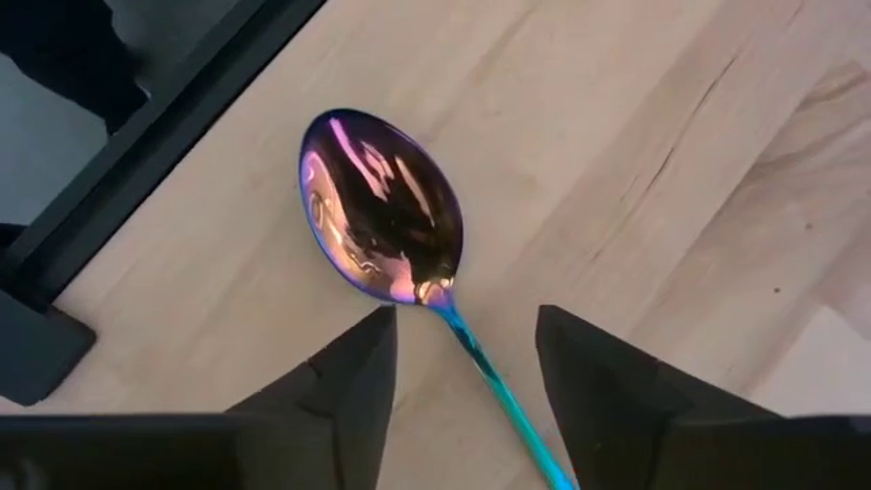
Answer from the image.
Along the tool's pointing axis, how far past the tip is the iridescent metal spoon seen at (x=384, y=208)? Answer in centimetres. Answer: 2.5 cm
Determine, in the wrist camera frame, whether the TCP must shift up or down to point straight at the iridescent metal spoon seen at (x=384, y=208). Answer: up
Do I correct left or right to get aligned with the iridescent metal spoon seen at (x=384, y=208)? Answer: left
